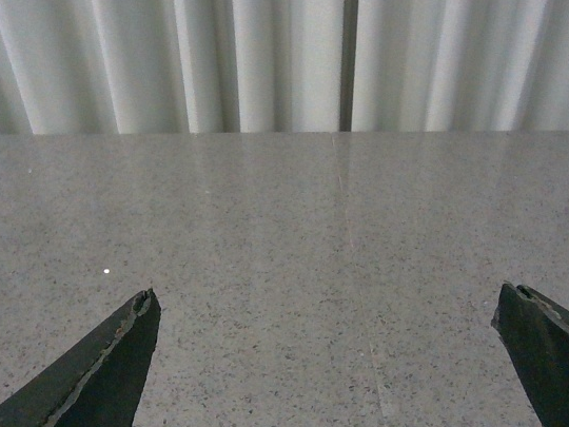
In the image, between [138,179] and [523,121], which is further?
[523,121]

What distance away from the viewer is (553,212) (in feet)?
1.449

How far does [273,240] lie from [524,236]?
0.241m

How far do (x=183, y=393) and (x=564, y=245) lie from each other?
0.358m

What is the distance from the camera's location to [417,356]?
28.2 cm

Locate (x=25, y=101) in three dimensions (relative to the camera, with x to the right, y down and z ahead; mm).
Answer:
(-394, -170, 628)

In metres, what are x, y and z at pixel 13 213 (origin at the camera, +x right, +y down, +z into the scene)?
(-0.293, 0.000, 0.447)

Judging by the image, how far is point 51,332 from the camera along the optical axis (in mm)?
301

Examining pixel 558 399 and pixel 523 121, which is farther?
pixel 523 121

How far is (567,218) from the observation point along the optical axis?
16.90 inches

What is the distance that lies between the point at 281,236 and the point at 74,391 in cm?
34.0

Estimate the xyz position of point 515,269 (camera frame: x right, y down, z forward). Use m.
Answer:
(0.198, 0.048, 0.360)

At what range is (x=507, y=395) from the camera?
0.256 metres

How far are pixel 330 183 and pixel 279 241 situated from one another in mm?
134

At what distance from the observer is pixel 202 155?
22.62 inches

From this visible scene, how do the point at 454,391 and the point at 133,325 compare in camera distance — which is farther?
the point at 454,391

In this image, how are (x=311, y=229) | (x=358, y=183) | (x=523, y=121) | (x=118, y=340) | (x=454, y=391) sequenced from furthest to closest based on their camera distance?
(x=523, y=121)
(x=358, y=183)
(x=311, y=229)
(x=454, y=391)
(x=118, y=340)

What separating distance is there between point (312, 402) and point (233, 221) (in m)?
0.215

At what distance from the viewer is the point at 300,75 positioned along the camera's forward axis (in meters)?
0.640

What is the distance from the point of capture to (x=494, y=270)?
36.0cm

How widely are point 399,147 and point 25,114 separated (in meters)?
0.580

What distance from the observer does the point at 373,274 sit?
35.4 cm

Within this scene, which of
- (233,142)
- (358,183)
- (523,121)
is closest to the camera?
(358,183)
